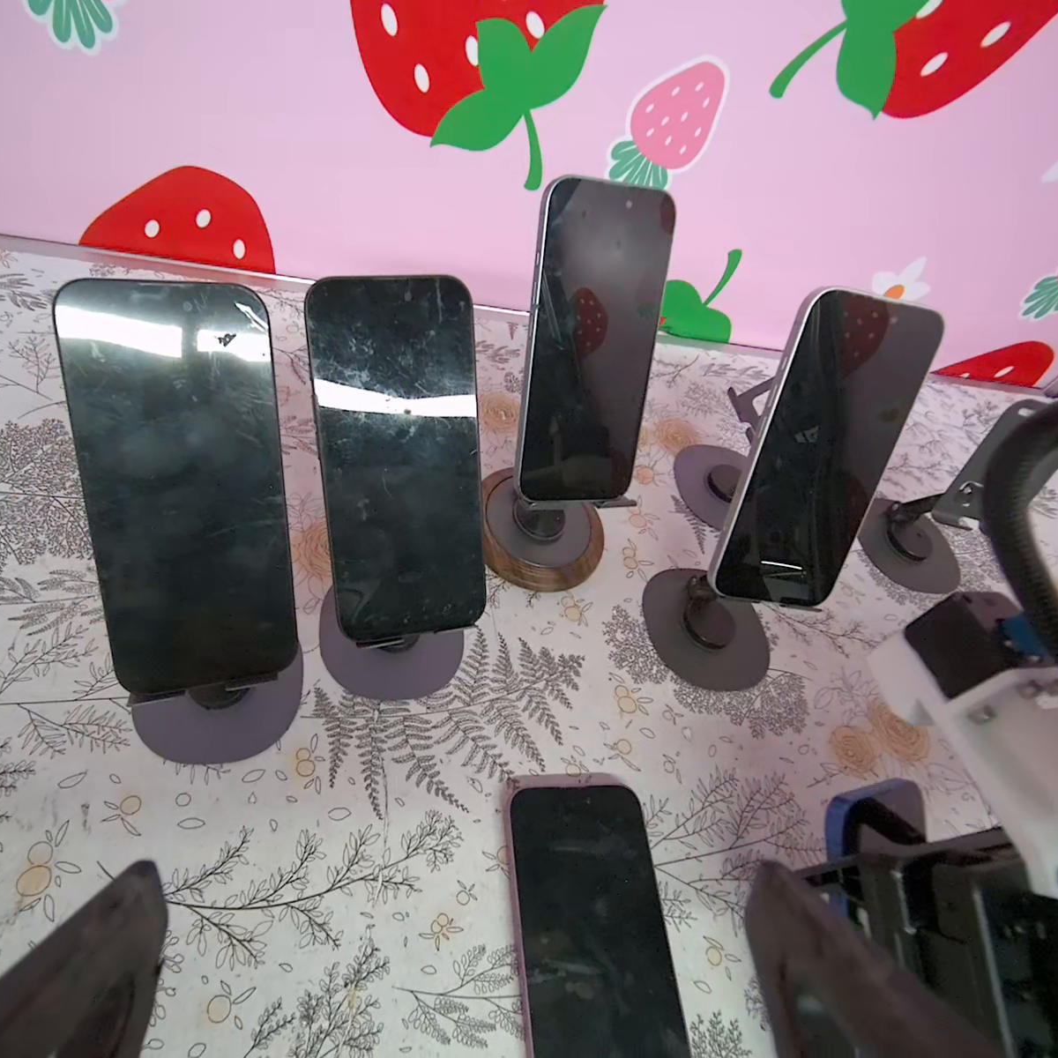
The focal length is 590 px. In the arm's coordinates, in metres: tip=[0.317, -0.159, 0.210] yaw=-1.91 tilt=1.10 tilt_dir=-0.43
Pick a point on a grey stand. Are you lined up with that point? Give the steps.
Grey stand: at (404, 670)
Where the gripper would land if lowered vertically: (370, 973)
Error right in the picture: about 0.008 m
Error up in the picture: about 0.131 m
Picture right, in the arm's axes = (cos(yaw), sin(yaw)) = (cos(-1.91), sin(-1.91)) = (-0.333, -0.943)
Picture up, in the arm's axes = (-sin(yaw), cos(yaw)) = (0.943, -0.333)
Move = error right * picture right + error up * picture up = 0.008 * (-0.333, -0.943) + 0.131 * (0.943, -0.333) = (0.121, -0.051) m
New position = tip + move = (0.317, -0.159) + (0.121, -0.051) = (0.438, -0.210) m
Length of the move = sqrt(0.121^2 + (-0.051)^2) = 0.131 m
Lined up (within 0.02 m)? 0.131 >= 0.02, so no
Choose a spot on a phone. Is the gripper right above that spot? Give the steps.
Phone: at (603, 251)
Where the gripper would land if lowered vertically: (370, 973)
Error right in the picture: about 0.081 m
Error up in the picture: about 0.266 m
Picture right, in the arm's axes = (cos(yaw), sin(yaw)) = (cos(-1.91), sin(-1.91)) = (-0.333, -0.943)
Picture up, in the arm's axes = (-sin(yaw), cos(yaw)) = (0.943, -0.333)
Move = error right * picture right + error up * picture up = 0.081 * (-0.333, -0.943) + 0.266 * (0.943, -0.333) = (0.224, -0.165) m
New position = tip + move = (0.317, -0.159) + (0.224, -0.165) = (0.541, -0.324) m
Length of the move = sqrt(0.224^2 + (-0.165)^2) = 0.278 m
Lined up (within 0.02 m)? 0.278 >= 0.02, so no
